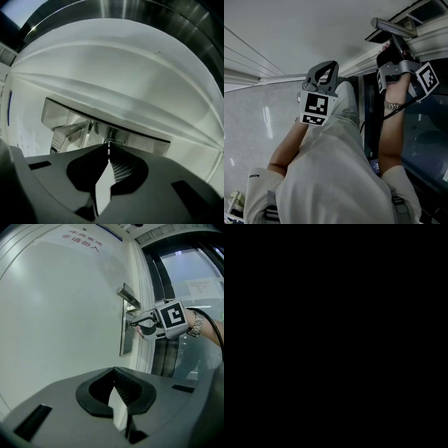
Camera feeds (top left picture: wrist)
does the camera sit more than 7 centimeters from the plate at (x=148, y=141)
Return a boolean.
true
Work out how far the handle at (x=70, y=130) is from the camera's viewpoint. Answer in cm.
Roughly 8.2 centimeters.
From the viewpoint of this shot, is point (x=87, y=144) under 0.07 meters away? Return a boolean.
false
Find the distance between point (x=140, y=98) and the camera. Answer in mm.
It's 87 millimeters away.
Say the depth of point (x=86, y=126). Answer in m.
About 0.112 meters from the camera.
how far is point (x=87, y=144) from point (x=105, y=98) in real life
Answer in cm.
My estimate is 9.5 centimeters.
